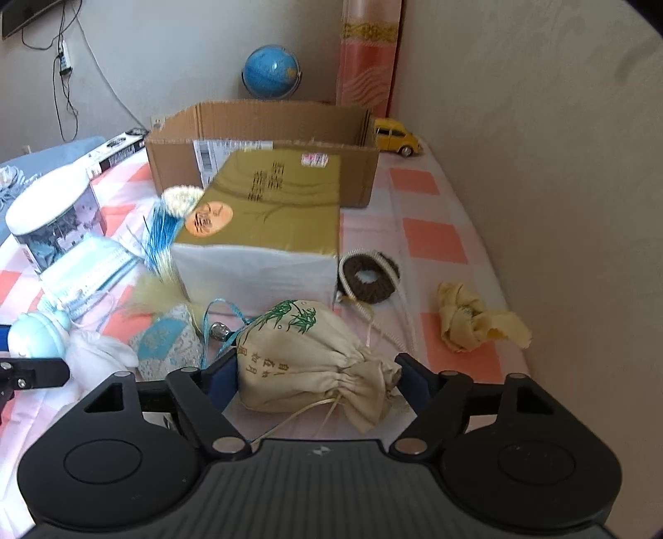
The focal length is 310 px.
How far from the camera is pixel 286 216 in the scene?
6.87 inches

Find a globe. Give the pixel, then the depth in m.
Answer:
[272, 71], 0.842 m

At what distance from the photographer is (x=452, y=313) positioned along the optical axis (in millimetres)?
184

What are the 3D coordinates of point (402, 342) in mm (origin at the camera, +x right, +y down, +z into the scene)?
(52, 37, 189)

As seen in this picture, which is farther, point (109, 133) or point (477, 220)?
point (109, 133)

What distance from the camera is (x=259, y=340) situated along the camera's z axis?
0.130 meters

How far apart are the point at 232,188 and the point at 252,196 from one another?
20 millimetres

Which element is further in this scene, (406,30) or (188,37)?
(188,37)

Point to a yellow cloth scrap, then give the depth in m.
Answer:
(473,319), 0.175 m

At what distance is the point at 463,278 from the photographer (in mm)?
233

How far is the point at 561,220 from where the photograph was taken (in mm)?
162

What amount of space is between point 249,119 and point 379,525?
40.5 cm

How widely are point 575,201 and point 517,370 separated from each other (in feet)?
0.400

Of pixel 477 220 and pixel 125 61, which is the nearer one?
pixel 477 220

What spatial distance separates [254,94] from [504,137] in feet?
3.237

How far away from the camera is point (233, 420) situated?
0.486 feet

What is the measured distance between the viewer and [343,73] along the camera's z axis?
68.3cm

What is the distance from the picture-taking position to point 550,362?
0.529 ft

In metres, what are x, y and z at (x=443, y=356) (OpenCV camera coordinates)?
(0.078, 0.047, 0.182)

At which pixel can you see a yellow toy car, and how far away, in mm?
[398,139], 384 mm
